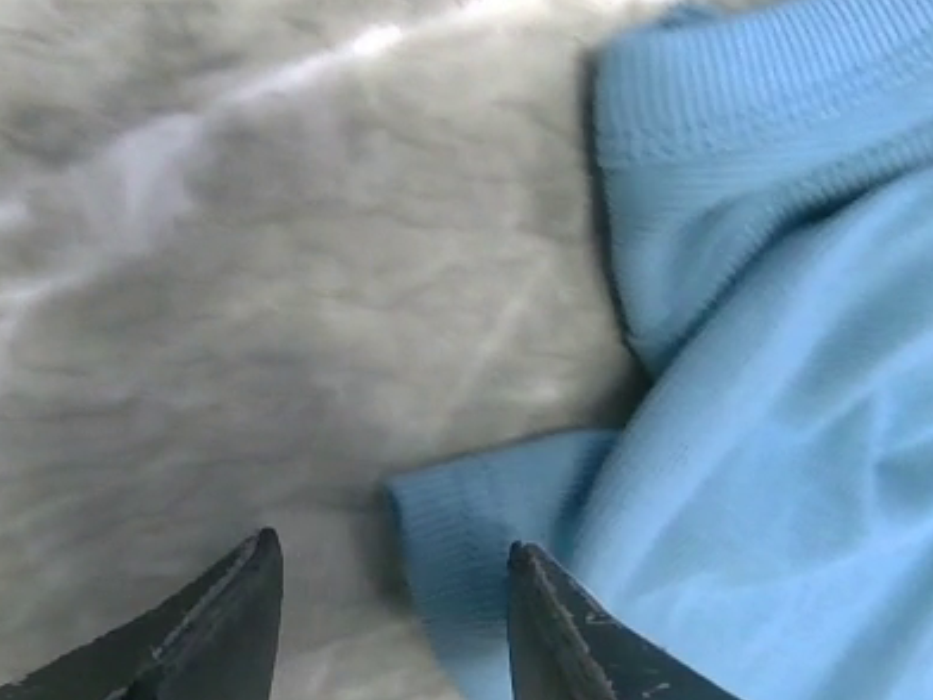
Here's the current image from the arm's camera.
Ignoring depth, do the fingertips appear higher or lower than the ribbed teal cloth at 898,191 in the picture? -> lower
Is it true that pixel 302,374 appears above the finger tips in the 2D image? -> yes
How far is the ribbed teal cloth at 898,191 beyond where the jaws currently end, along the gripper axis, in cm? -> 5.9
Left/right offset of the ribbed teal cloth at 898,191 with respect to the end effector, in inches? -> right 3.5
